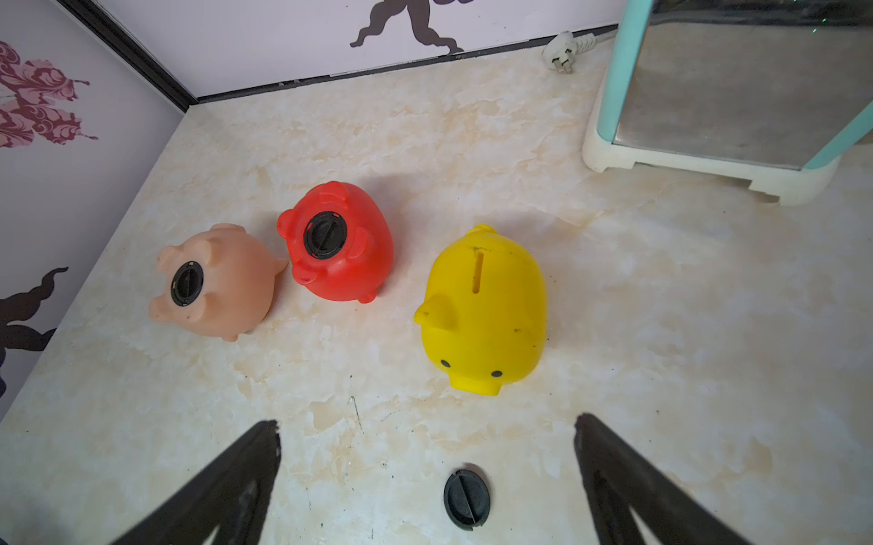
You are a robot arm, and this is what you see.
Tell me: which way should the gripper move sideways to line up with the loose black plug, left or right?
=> right
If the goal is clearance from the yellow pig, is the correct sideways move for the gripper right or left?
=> left
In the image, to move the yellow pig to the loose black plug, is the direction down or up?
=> down
